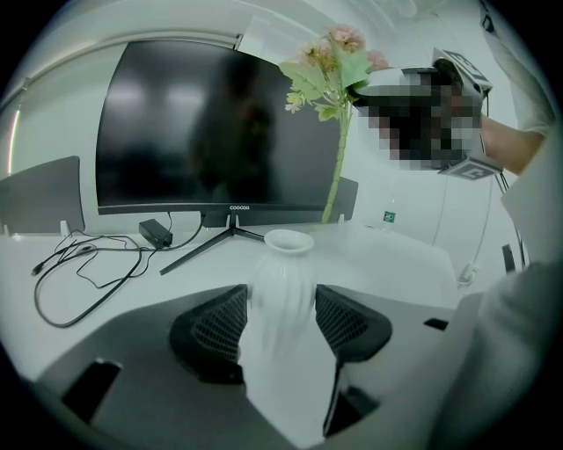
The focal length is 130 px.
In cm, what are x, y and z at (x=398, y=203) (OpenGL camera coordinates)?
(78.3, 13.8, -72.0)

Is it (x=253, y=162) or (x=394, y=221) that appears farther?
(x=394, y=221)

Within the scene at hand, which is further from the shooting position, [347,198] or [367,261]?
[347,198]

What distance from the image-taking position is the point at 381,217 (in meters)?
0.77

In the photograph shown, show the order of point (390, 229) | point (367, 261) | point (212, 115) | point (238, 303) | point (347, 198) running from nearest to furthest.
point (238, 303)
point (212, 115)
point (367, 261)
point (390, 229)
point (347, 198)

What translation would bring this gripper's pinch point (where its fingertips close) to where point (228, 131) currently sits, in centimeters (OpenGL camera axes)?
(-10.8, 22.8, -10.1)

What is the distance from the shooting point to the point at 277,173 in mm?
296

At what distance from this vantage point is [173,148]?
175mm

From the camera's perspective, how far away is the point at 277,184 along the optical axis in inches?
12.05

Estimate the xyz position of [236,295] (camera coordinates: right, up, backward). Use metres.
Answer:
(-0.029, -0.047, -0.078)

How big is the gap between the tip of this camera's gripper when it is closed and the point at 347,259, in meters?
0.18

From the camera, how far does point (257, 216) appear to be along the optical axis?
37.0cm

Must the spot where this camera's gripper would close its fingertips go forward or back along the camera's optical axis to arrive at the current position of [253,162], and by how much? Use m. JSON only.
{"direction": "forward", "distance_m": 0.150}

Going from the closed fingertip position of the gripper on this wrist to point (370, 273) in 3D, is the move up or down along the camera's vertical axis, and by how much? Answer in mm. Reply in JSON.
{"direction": "down", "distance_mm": 34}

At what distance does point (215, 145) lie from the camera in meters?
0.21

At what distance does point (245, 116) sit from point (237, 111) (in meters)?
0.02

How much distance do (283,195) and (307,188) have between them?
7.6 cm

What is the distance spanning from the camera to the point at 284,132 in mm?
265

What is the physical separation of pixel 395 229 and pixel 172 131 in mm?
864

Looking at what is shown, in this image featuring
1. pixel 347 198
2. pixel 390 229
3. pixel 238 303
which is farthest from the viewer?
pixel 347 198

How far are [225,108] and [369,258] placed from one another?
41.0cm

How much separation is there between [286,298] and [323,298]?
0.03 meters

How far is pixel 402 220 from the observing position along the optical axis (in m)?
0.69

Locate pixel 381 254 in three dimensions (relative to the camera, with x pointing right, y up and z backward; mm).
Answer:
(237, -73, -268)

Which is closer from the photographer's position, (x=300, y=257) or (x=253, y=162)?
(x=300, y=257)

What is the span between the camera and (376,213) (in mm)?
822

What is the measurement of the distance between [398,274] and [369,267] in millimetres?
60
